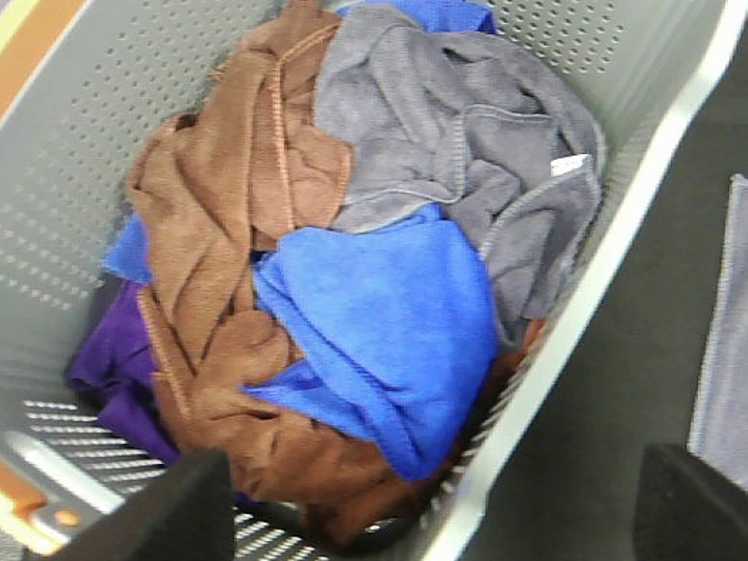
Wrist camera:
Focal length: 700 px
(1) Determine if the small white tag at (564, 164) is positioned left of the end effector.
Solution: No
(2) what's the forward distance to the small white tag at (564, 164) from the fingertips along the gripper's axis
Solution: 0.330 metres
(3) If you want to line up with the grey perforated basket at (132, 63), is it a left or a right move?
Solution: Left
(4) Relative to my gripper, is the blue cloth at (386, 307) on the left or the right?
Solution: Left
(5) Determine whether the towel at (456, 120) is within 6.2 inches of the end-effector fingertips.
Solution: No
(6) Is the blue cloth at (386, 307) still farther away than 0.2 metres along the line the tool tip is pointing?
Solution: Yes
